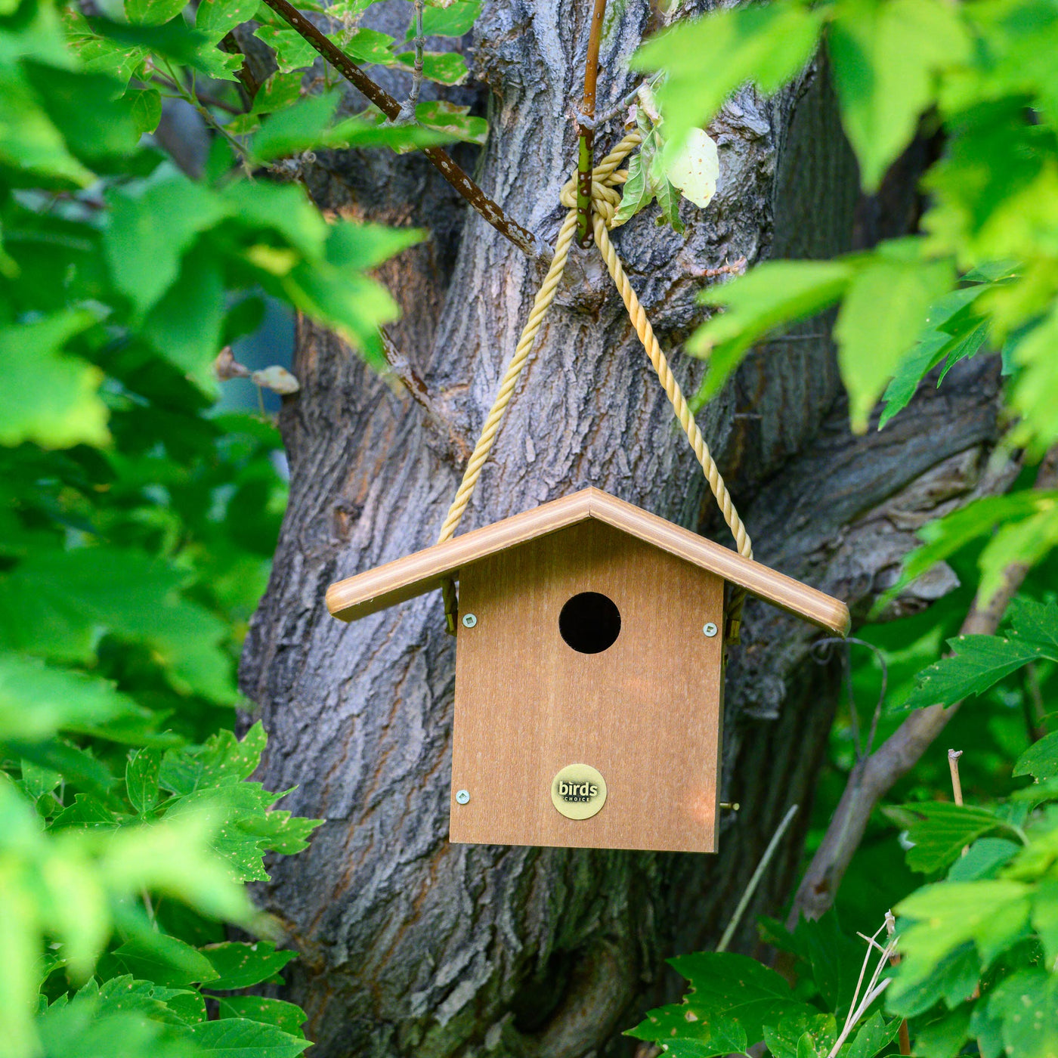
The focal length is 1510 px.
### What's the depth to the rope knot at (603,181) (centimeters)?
The camera sees the rope knot at (603,181) at a depth of 71.9 centimeters.

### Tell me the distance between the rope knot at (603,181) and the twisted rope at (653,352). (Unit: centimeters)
The real-world distance between the rope knot at (603,181) and the twisted rope at (653,352) is approximately 8.7 centimeters.

